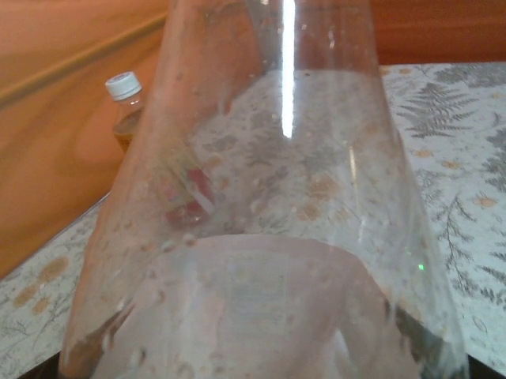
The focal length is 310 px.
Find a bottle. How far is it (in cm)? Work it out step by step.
Position in the image: (123, 87)
Opposite edges: (121, 73), (132, 138)
Span in pixels = sqrt((132 - 121)^2 + (138 - 73)^2) = 66 px
Physical span ≈ 6.3 cm
Distance = focal length * physical span / span in pixels = 310 * 6.3 / 66 = 29.6 cm
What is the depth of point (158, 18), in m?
0.559
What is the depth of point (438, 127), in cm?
39.9
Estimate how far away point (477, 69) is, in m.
0.480
